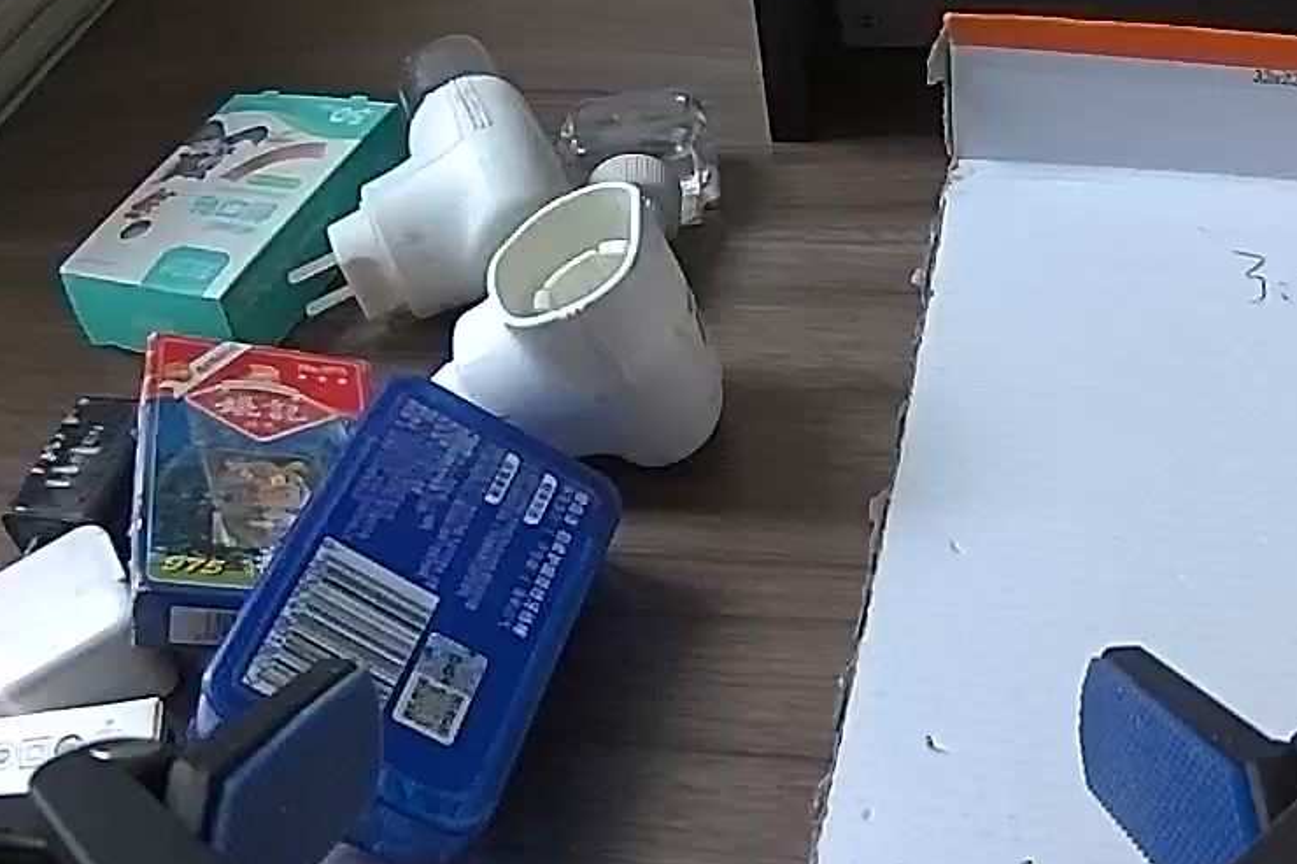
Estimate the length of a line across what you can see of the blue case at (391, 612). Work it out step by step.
Physical size ≈ 5.8 cm
Opposite edges: (278, 551), (544, 696)
Apparent size = √((544 − 278)² + (696 − 551)²) = 303 px
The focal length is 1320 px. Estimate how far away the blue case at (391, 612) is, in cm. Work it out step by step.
Distance = focal length × physical size ÷ apparent size = 1320 × 5.8 ÷ 303 = 25.3 cm
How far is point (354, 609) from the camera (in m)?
0.236
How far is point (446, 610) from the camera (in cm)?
24.4
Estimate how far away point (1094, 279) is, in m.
0.349
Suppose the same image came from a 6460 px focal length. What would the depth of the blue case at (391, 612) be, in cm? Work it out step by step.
Distance = focal length × physical size ÷ apparent size = 6460 × 5.8 ÷ 303 = 123.7 cm
